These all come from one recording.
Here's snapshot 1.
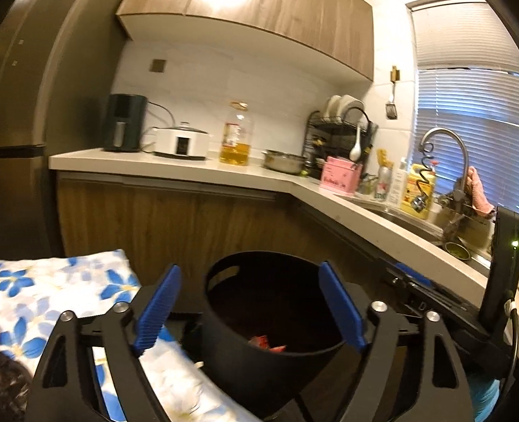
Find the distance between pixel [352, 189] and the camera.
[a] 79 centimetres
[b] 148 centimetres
[a] 79 centimetres
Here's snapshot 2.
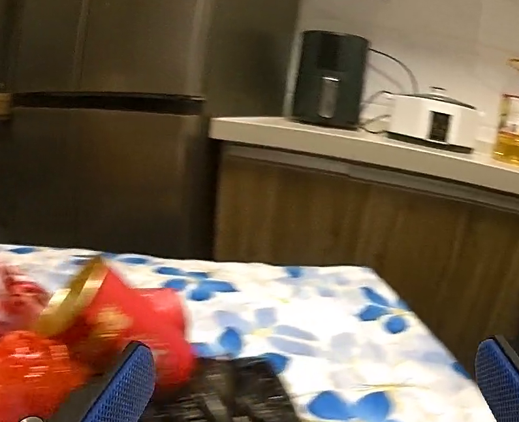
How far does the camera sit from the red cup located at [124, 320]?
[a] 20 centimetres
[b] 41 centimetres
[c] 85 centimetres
[a] 20 centimetres
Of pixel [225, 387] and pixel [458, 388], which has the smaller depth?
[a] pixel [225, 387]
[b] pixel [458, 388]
[a] pixel [225, 387]
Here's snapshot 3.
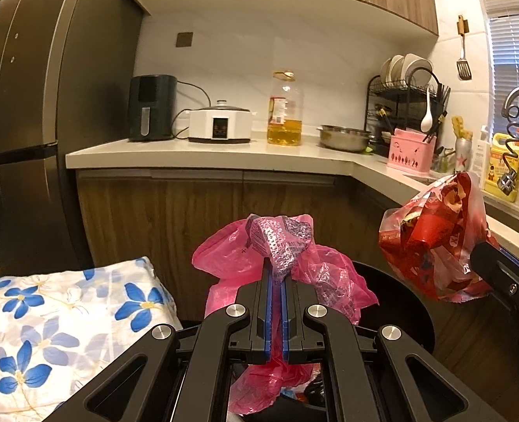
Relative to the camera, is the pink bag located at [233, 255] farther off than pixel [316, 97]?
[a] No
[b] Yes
[a] No
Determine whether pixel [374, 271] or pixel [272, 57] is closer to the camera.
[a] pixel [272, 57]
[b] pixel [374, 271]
[b] pixel [374, 271]
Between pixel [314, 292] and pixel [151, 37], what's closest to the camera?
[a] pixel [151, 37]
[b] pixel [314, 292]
[b] pixel [314, 292]
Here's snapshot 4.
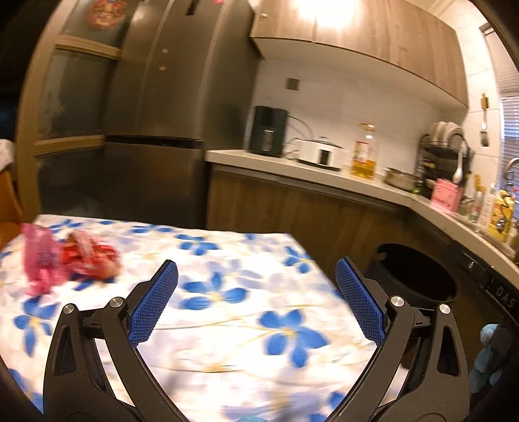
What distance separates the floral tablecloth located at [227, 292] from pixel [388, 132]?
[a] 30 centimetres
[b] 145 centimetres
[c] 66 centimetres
[b] 145 centimetres
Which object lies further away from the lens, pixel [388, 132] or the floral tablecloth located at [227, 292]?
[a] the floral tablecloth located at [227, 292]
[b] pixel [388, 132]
[b] pixel [388, 132]
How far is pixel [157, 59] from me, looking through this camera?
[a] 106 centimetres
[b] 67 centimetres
[b] 67 centimetres
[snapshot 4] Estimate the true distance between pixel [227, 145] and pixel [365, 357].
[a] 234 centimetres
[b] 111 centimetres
[b] 111 centimetres
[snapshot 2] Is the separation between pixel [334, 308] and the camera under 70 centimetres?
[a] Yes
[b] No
[a] Yes
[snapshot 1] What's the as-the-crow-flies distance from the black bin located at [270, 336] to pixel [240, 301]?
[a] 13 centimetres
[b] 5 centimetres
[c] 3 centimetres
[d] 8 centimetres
[a] 13 centimetres
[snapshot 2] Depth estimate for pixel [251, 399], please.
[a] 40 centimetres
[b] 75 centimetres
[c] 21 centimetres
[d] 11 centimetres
[c] 21 centimetres
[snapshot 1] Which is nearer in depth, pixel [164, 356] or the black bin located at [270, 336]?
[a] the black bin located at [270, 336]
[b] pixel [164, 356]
[b] pixel [164, 356]
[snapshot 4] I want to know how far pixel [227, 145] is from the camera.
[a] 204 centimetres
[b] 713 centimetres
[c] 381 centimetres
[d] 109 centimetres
[d] 109 centimetres
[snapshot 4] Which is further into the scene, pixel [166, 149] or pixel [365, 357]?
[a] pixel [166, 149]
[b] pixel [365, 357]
[a] pixel [166, 149]
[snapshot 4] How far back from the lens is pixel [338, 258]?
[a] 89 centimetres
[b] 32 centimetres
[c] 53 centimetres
[a] 89 centimetres
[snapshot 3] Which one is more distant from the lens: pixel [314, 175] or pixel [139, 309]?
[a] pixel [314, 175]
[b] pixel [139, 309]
[a] pixel [314, 175]
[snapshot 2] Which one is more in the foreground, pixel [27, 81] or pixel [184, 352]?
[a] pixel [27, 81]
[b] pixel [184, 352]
[b] pixel [184, 352]
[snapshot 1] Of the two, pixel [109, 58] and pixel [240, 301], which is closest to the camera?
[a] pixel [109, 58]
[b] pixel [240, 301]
[b] pixel [240, 301]
